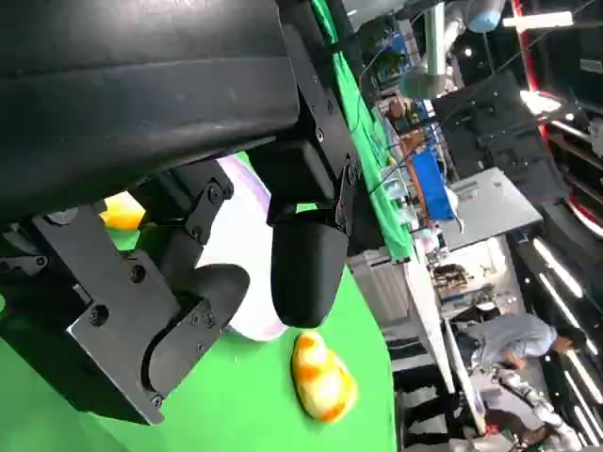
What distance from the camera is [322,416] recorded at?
0.393 meters

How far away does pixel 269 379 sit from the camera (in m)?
0.355

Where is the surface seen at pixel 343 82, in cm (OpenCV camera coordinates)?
(10.4, -41.2, 104.8)

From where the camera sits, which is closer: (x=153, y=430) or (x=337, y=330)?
(x=153, y=430)

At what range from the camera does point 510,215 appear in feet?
6.904

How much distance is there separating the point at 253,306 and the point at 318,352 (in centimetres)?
9.8

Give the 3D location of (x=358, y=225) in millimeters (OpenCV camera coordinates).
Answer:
(179, -7, 1288)

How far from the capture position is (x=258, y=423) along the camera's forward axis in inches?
12.43

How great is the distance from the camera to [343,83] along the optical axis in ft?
3.439

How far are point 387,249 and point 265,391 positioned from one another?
3.467ft

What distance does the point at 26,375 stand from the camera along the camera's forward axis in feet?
0.560

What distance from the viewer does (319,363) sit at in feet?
1.308

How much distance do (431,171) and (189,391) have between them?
134.4 centimetres

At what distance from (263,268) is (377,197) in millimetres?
851

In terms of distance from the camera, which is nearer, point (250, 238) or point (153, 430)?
point (153, 430)

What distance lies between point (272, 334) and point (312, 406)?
98 mm

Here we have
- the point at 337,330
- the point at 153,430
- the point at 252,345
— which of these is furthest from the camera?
the point at 337,330

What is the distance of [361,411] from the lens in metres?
0.544

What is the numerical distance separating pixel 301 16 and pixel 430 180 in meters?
0.798

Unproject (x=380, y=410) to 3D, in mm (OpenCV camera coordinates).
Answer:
(124, 311, 624)

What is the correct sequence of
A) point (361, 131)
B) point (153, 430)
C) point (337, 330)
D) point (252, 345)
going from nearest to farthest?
point (153, 430), point (252, 345), point (337, 330), point (361, 131)

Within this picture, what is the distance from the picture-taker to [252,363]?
339 millimetres

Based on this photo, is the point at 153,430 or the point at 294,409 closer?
the point at 153,430
